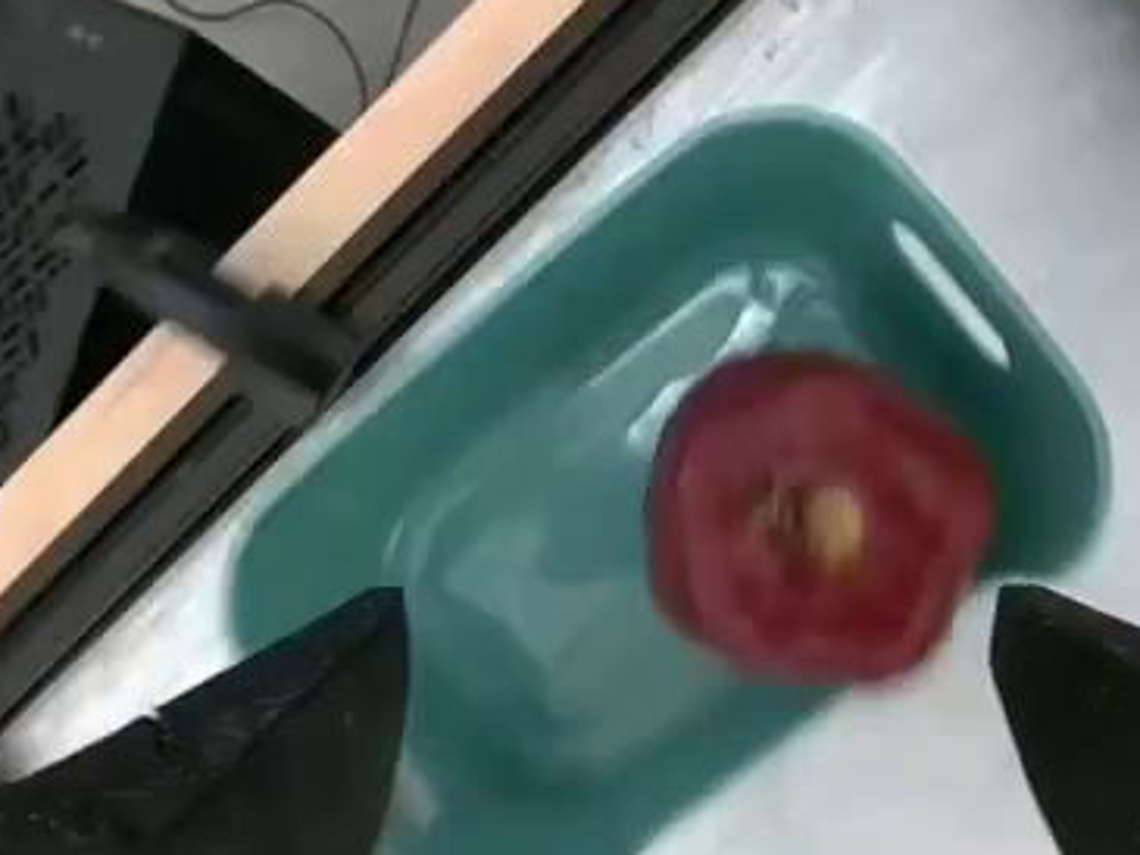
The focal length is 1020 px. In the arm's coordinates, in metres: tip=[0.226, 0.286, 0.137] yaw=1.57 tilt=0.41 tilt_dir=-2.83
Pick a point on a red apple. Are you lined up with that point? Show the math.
Red apple: pixel (822, 485)
Spot straight below the gripper: (721, 591)
Gap right in the image ~ 0.016 m
Gap up in the image ~ 0.017 m
Image right, in the arm's axes = (cos(yaw), sin(yaw)) = (cos(1.57), sin(1.57)) = (0.001, 1.000)
Image up, in the arm's axes = (-sin(yaw), cos(yaw)) = (-1.000, 0.001)
Move = gap right * image right + gap up * image up = 0.016 * (0.001, 1.000) + 0.017 * (-1.000, 0.001) = (-0.017, 0.016) m
Goal = tip + move = (0.226, 0.286) + (-0.017, 0.016) = (0.209, 0.302) m
Length of the move = sqrt((-0.017)**2 + 0.016**2) = 0.023 m
Lined up (within 0.02 m)? 0.023 >= 0.02, so no
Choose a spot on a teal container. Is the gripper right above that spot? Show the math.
Teal container: pixel (773, 244)
Spot straight below the gripper: (721, 591)
Gap right in the image ~ 0.010 m
Gap up in the image ~ 0.069 m
Image right, in the arm's axes = (cos(yaw), sin(yaw)) = (cos(1.57), sin(1.57)) = (0.001, 1.000)
Image up, in the arm's axes = (-sin(yaw), cos(yaw)) = (-1.000, 0.001)
Move = gap right * image right + gap up * image up = 0.010 * (0.001, 1.000) + 0.069 * (-1.000, 0.001) = (-0.069, 0.010) m
Goal = tip + move = (0.226, 0.286) + (-0.069, 0.010) = (0.157, 0.296) m
Length of the move = sqrt((-0.069)**2 + 0.010**2) = 0.070 m
Lined up (within 0.02 m)? 0.070 >= 0.02, so no
